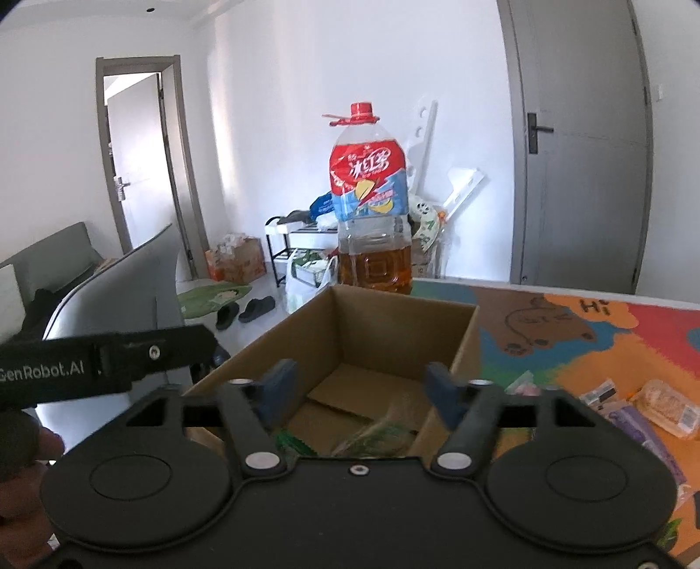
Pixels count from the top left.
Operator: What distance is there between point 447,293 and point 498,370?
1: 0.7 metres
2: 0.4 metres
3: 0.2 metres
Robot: 3
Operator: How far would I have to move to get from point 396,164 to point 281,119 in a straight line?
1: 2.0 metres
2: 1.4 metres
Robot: 1
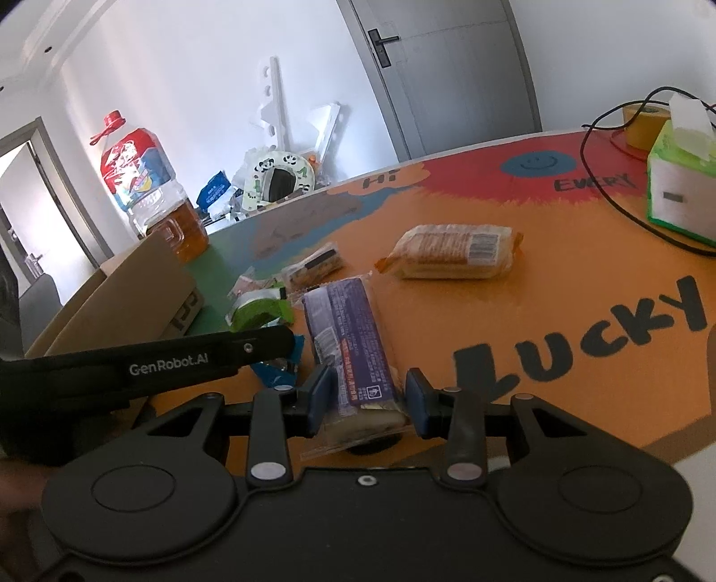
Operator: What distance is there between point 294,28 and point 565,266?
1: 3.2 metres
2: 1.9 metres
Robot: 2
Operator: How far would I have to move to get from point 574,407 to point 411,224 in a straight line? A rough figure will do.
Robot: 0.2 metres
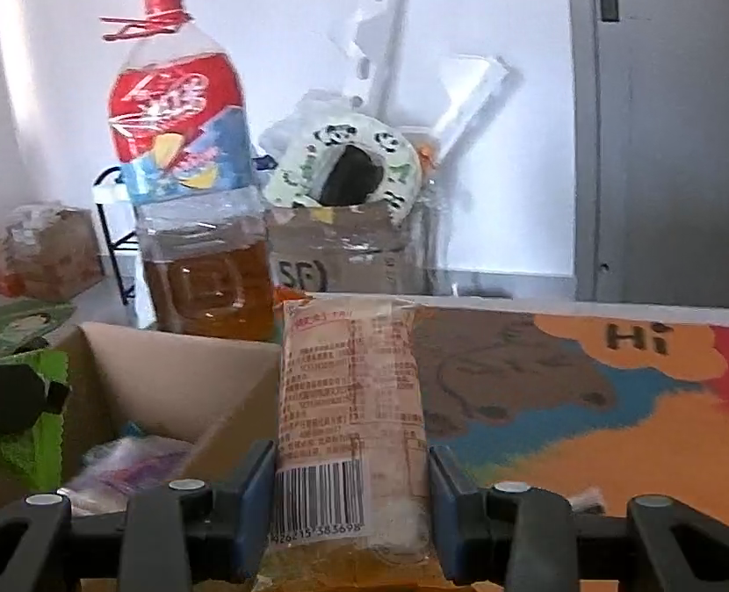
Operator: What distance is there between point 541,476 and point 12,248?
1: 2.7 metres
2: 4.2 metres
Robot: 1
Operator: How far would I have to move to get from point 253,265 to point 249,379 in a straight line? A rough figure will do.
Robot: 0.2 metres
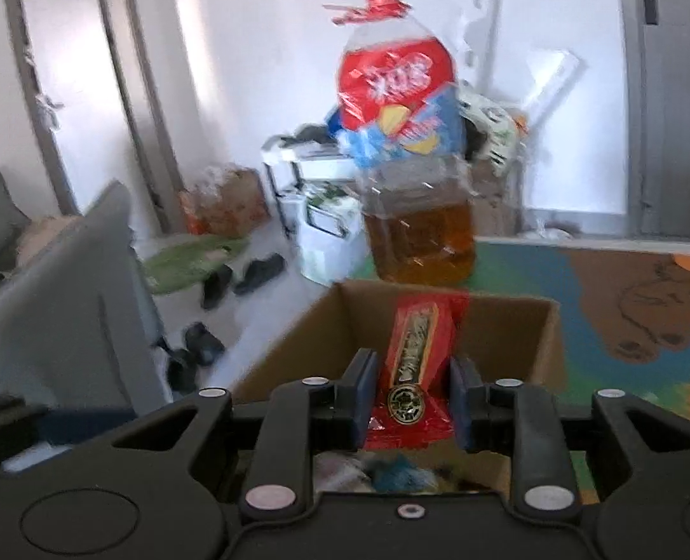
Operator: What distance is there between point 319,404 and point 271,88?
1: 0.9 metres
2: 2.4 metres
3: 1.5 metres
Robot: 2
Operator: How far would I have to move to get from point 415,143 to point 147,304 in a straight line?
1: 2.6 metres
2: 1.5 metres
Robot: 2
